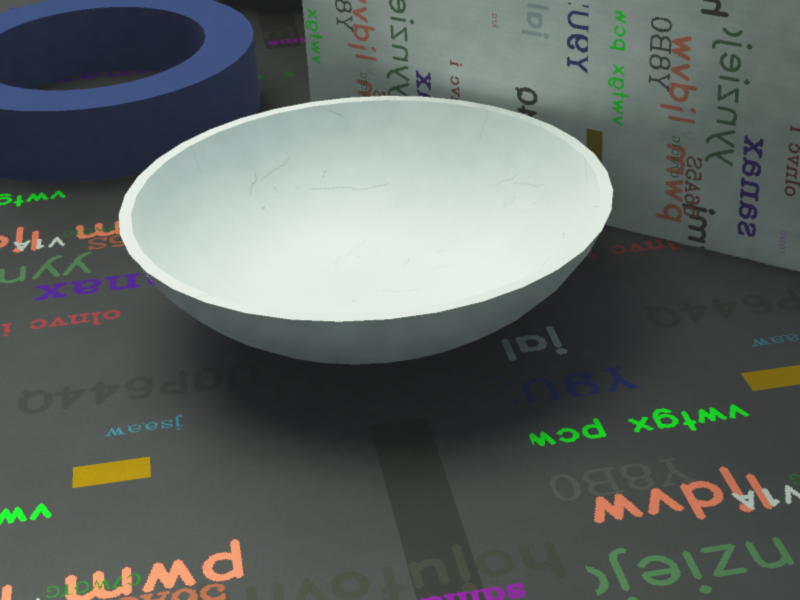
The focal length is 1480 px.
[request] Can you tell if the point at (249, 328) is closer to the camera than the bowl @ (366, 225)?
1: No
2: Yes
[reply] 2: Yes
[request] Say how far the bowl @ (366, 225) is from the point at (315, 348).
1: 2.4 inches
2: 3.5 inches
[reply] 2: 3.5 inches
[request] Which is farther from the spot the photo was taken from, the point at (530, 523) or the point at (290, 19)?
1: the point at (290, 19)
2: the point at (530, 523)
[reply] 1: the point at (290, 19)
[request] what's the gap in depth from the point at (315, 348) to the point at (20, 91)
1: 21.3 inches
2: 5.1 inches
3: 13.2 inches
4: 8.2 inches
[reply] 2: 5.1 inches
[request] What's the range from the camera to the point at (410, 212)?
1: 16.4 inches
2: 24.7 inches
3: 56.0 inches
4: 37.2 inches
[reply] 1: 16.4 inches
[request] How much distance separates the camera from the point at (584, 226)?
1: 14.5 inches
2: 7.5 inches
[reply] 1: 14.5 inches
